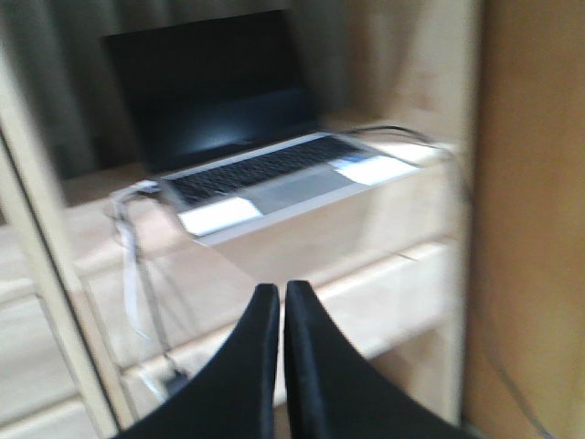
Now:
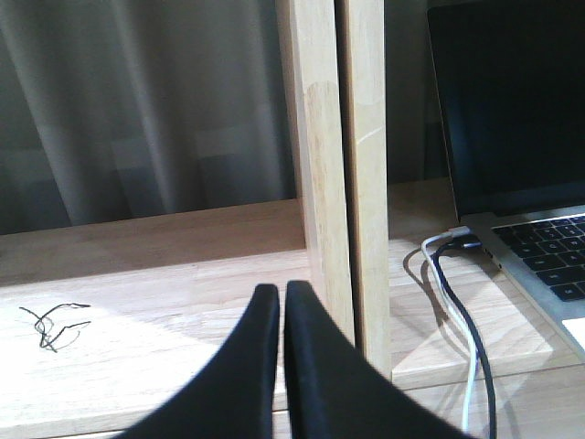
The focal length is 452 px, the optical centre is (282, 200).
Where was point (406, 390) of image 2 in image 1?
[89, 275]
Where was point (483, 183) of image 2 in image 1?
[166, 151]
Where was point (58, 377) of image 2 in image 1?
out of view
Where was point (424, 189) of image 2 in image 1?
[145, 165]
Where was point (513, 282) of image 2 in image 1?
[169, 205]
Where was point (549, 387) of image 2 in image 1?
[184, 258]
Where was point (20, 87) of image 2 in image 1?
out of view
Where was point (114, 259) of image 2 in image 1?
out of view
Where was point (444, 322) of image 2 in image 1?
[120, 234]
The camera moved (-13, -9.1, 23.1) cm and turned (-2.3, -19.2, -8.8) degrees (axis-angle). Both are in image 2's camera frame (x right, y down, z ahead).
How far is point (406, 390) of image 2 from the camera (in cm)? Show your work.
In image 1: (89, 275)
Lens distortion: small
Without the rotation = (89, 275) rotated by (2.3, 19.2, 8.8) degrees = (244, 234)
Parallax in x = 244 − 406 = -162 px
Pixels from centre = 244 − 282 = -38 px
Depth = (focal length × move right − pixels from centre × move ahead) ÷ parallax = (452 × (-13) − (-38) × 23.1) ÷ (-162) = (-5876 − (-877.8)) ÷ (-162) = -4998.2 ÷ (-162) = 30.9 cm
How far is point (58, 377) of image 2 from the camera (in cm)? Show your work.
In image 1: out of view, so can't triangulate
Depth by eye ≈ 33.9 cm
